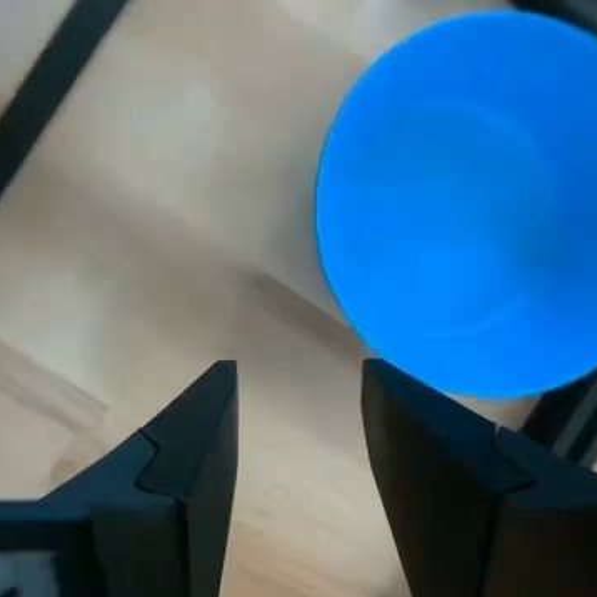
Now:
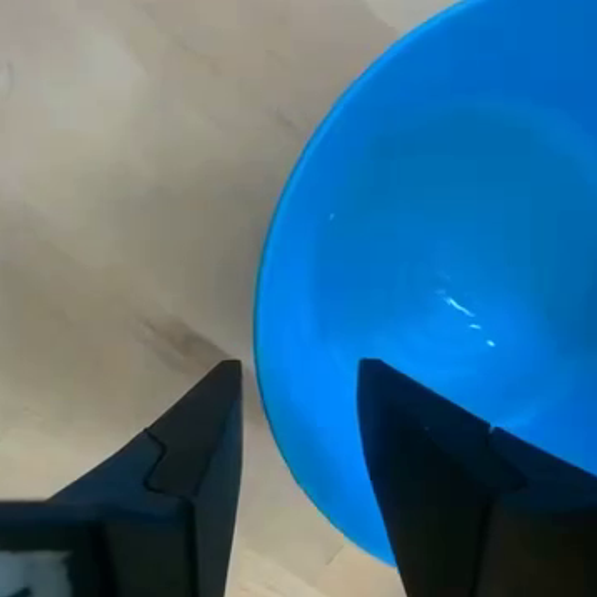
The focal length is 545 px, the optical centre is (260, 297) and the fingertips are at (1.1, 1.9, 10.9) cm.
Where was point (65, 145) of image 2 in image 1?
[175, 157]
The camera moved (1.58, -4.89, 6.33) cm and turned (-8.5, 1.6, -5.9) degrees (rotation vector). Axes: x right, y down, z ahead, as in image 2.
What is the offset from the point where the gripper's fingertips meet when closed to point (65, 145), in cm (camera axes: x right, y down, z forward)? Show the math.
Same point in image 1: (175, 157)
Lens distortion: small
Corrected for the turn = (175, 157) rotated by (8.5, -1.6, 5.9) degrees = (174, 56)
Parallax in x = 174 - 65 = 109 px
Pixels from centre = 174 - 260 = -86 px
Depth = (focal length * move right - pixels from centre * move ahead) / parallax = (545 * 1.58 - (-86) * 6.33) / 109 = (861.1 - (-544.38)) / 109 = 1405.48 / 109 = 12.9 cm
Right of the camera = (x - centre x) * depth / focal length = (65 - 260) * 12.9 / 545 = -4.6 cm
Down from the camera = (y - centre y) * depth / focal length = (145 - 297) * 12.9 / 545 = -3.6 cm
Offset = (right, down, depth) - fingertips = (-4.6, -3.6, 12.9) - (1.1, 1.9, 10.9) = (-5.7, -5.5, 2.0) cm
Between the fingers? no
